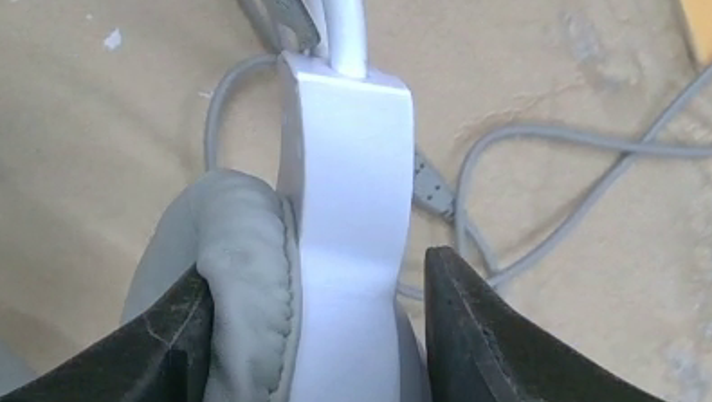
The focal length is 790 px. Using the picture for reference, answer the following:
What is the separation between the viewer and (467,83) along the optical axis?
12.14 inches

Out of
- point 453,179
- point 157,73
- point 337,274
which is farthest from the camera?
point 453,179

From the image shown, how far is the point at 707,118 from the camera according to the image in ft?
1.132

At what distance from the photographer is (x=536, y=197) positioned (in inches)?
12.68

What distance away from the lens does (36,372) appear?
26.8 cm

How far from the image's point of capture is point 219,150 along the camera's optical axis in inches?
11.07

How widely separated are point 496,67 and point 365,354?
21.9 centimetres

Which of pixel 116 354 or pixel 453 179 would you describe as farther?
pixel 453 179

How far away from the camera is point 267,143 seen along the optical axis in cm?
28.6

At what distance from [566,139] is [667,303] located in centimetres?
8.9

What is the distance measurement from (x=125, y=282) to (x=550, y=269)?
170 millimetres

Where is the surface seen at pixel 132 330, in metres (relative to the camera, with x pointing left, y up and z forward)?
(0.029, -0.017, 0.101)

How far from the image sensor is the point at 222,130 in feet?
0.921

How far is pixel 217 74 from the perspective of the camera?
0.278 meters

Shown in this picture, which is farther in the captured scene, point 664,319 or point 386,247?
point 664,319

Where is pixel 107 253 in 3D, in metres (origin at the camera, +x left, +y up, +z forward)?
(0.087, -0.018, 0.272)

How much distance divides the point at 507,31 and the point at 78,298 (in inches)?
7.52

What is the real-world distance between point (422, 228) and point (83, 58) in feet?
0.459

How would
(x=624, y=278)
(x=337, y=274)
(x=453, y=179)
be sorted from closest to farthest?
(x=337, y=274) → (x=453, y=179) → (x=624, y=278)

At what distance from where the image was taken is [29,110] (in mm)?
260

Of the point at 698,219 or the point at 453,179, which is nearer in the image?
the point at 453,179

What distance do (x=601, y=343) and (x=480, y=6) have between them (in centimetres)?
15.2

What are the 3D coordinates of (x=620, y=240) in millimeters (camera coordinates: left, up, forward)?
(-113, -17, 337)
